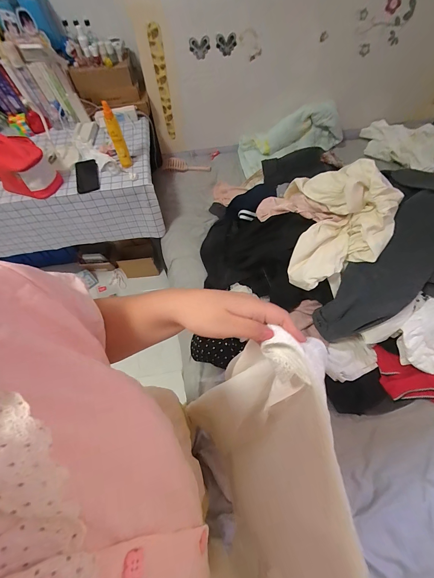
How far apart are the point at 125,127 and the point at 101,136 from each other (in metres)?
0.108

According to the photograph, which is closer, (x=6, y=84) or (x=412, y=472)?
(x=412, y=472)

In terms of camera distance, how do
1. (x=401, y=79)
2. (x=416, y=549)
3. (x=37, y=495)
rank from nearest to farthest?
1. (x=37, y=495)
2. (x=416, y=549)
3. (x=401, y=79)

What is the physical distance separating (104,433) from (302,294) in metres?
0.702

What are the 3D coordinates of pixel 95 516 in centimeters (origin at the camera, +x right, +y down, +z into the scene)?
(-8.1, 15.1, 17.9)

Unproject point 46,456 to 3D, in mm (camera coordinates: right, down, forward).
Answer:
(-97, 95, 153)

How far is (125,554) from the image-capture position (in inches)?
7.14

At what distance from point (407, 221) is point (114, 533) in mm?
864

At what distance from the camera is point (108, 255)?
1.457 metres

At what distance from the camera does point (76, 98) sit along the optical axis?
1034mm

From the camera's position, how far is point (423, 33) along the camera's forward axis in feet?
3.627

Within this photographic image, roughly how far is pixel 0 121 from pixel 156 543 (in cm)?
149.4

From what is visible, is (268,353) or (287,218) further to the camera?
(287,218)

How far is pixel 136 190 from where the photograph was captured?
3.177 ft

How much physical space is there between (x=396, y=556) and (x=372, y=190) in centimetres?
90.3

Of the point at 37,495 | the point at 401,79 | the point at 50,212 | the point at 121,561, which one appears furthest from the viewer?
the point at 401,79

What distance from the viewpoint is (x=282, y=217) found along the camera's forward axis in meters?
0.776

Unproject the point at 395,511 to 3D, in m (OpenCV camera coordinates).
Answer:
(0.458, 0.571, 0.691)

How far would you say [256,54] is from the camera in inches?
45.36

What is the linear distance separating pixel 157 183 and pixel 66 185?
0.413 m

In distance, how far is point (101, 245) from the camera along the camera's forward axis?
1.427 m

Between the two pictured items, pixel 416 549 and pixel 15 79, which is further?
pixel 15 79

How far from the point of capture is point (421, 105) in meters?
1.293
